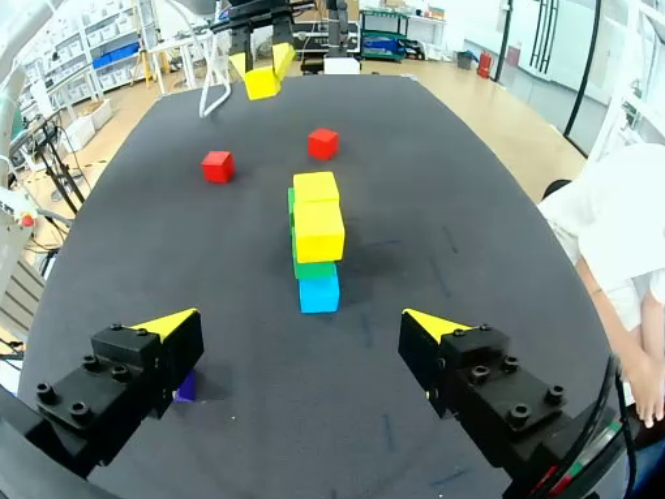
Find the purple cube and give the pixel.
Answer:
(184, 390)

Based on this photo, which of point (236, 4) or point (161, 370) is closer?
point (161, 370)

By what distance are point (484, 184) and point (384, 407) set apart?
12.47 inches

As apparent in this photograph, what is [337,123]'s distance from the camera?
425mm

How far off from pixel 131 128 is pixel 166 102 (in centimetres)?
230.9

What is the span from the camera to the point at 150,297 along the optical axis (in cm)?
22.1

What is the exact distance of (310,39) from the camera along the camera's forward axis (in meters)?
2.722

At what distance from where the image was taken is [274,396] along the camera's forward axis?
0.183 meters

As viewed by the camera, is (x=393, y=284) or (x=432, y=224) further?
(x=432, y=224)

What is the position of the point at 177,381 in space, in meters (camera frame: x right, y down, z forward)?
(-0.052, 0.048, 0.077)

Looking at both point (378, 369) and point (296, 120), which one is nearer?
point (378, 369)

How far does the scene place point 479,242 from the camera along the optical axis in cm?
27.9

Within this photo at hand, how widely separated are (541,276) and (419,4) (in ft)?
15.226

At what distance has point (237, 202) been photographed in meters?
0.304

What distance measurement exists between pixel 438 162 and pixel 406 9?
434.6 cm

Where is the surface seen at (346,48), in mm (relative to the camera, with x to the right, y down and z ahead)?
(166, -1861, 2080)

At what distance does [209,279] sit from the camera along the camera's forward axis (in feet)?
0.788

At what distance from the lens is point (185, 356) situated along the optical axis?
0.283 feet
